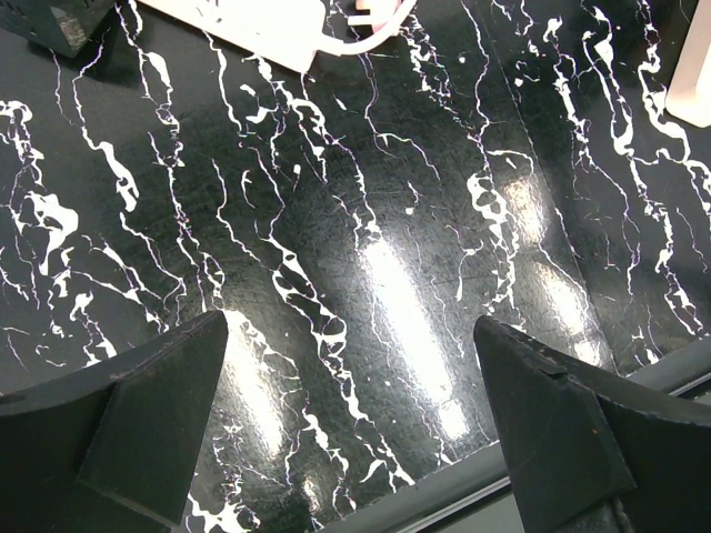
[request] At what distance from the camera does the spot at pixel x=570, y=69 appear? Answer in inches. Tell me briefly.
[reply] 13.6 inches.
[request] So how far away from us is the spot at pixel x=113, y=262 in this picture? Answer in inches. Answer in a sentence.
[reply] That's 12.1 inches.
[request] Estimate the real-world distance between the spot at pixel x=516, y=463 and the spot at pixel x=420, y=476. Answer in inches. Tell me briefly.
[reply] Somewhere around 9.8 inches.
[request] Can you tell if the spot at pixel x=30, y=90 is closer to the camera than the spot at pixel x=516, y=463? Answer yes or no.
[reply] no
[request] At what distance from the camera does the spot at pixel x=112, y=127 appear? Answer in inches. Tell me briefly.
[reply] Close to 12.1 inches.
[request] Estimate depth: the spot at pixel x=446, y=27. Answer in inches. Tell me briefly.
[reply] 13.2 inches or so.
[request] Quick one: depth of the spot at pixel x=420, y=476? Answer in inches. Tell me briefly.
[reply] 13.3 inches or so.
